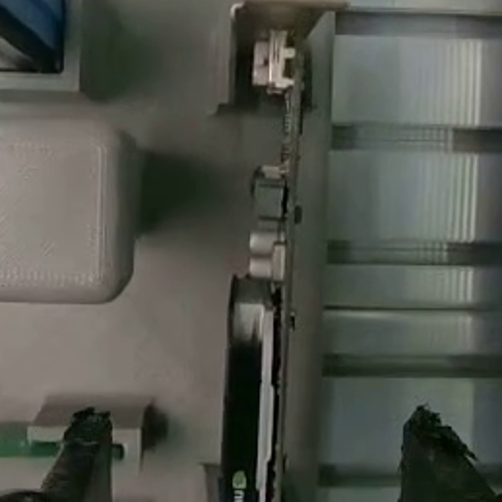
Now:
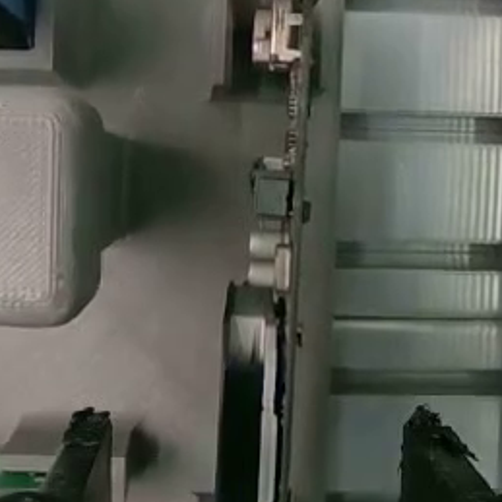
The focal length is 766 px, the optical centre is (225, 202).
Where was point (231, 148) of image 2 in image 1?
[234, 155]
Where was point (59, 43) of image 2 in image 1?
[85, 68]
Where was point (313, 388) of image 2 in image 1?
[306, 369]
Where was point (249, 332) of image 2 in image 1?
[250, 317]
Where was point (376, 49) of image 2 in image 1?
[363, 68]
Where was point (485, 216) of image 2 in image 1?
[460, 217]
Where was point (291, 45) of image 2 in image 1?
[286, 74]
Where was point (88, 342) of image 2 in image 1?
[106, 329]
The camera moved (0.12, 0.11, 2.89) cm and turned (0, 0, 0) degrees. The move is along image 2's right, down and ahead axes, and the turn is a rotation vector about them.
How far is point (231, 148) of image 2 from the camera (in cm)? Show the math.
In image 1: (234, 155)
Lens distortion: small
Corrected for the turn = (234, 155) rotated by (0, 0, 0) degrees = (234, 155)
Disparity in y = 155 - 148 = 7 px, too small to triangulate
Estimated depth ≈ 22.9 cm
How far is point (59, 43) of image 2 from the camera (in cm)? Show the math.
In image 1: (85, 68)
Lens distortion: small
Corrected for the turn = (85, 68) rotated by (0, 0, 0) degrees = (85, 68)
Disparity in x = 85 - 59 = 26 px
Pixels from centre = 85 - 225 = -140 px
Depth = (focal length × move right - pixels from centre × move ahead) / disparity = (766 × 0.12 - (-140) × 2.89) / 26 = (91.92 - (-404.6)) / 26 = 496.52 / 26 = 19.1 cm
